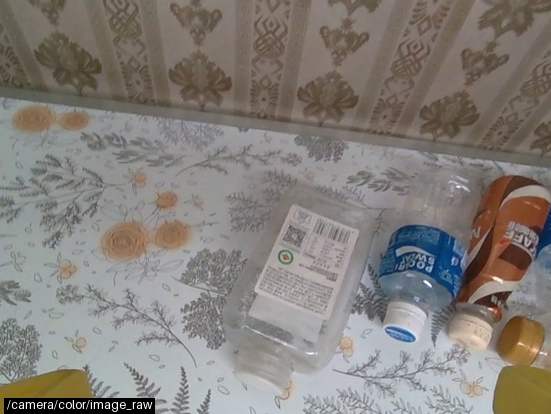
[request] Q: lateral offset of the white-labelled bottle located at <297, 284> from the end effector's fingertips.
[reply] Estimate: 7 mm to the right.
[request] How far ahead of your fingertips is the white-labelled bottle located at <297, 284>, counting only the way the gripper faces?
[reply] 192 mm ahead.
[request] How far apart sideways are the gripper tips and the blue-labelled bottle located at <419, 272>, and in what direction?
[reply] Estimate: 102 mm to the right.
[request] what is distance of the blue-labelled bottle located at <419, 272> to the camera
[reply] Roughly 314 mm.
